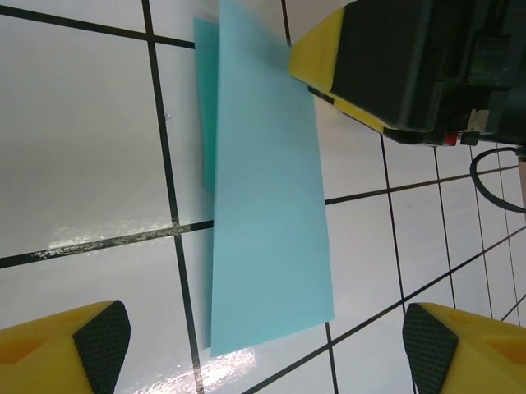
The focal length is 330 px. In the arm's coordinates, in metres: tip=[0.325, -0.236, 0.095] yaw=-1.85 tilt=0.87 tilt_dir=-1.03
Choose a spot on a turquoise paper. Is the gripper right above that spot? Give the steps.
Turquoise paper: at (271, 278)
Going straight down, the gripper lands at: (157, 285)
Gap right in the image ~ 0.071 m
Gap up in the image ~ -0.001 m
Image right, in the arm's axes = (cos(yaw), sin(yaw)) = (cos(-1.85), sin(-1.85)) = (-0.276, -0.961)
Image up, in the arm's axes = (-sin(yaw), cos(yaw)) = (0.961, -0.276)
Move = gap right * image right + gap up * image up = 0.071 * (-0.276, -0.961) + (-0.001) * (0.961, -0.276) = (-0.021, -0.068) m
New position = tip + move = (0.325, -0.236) + (-0.021, -0.068) = (0.304, -0.304) m
Distance to move = sqrt((-0.021)**2 + (-0.068)**2) = 0.071 m
Lined up (within 0.02 m)? 0.071 >= 0.02, so no
